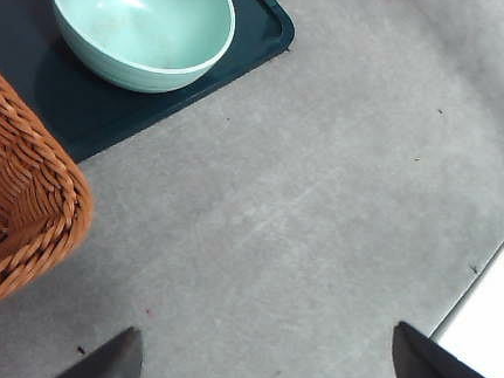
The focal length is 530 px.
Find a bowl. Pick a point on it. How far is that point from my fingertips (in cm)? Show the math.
Where the fingertips would meet: pixel (274, 340), depth ≈ 12.3 cm
Bowl: pixel (142, 7), depth ≈ 40.4 cm
Forward = object depth − fingertip depth = 40.4 − 12.3 = 28.1 cm
Right of the fingertips ≈ -9.8 cm
Down from the fingertips ≈ -18.5 cm
Distance = √(forward² + right² + down²) = √(28.1² + (-9.8)² + (-18.5)²) = 35.0 cm
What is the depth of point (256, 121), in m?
0.419
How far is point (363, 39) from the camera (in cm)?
51.4
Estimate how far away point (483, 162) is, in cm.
51.6
